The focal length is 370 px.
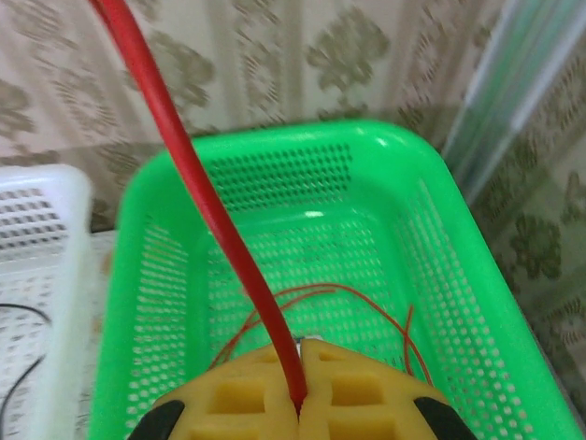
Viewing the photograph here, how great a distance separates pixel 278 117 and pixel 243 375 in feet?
0.946

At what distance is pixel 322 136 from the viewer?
33.0 centimetres

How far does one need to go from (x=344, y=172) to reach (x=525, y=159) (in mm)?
169

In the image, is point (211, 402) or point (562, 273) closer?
point (211, 402)

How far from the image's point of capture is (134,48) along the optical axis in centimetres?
4.4

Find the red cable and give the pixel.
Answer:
[206, 211]

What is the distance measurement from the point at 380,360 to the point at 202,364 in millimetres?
150

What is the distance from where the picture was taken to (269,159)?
33.7 centimetres

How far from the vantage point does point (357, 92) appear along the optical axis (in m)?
0.326

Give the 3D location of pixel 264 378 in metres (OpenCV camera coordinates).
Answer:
(-0.006, 0.031, 0.072)

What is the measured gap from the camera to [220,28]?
25.8 centimetres

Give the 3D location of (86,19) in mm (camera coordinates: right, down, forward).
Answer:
(-136, -132, 237)

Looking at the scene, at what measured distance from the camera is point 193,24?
25.2 centimetres

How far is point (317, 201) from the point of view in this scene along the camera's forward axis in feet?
1.257

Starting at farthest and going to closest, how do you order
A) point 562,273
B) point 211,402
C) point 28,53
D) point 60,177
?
point 562,273
point 60,177
point 28,53
point 211,402

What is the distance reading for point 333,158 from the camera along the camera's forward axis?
350 millimetres

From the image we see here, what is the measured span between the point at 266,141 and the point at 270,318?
0.936 ft

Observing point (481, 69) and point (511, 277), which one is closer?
point (481, 69)
